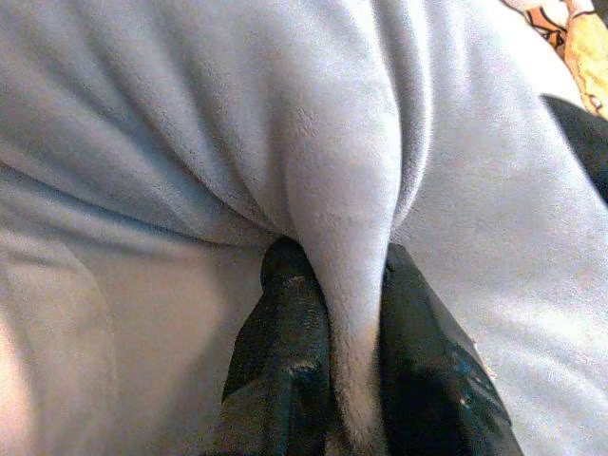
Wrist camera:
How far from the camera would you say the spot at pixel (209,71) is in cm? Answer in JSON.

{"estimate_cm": 7.5}

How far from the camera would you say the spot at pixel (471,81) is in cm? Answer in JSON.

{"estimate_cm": 9.9}

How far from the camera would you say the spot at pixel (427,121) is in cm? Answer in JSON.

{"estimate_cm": 9.0}

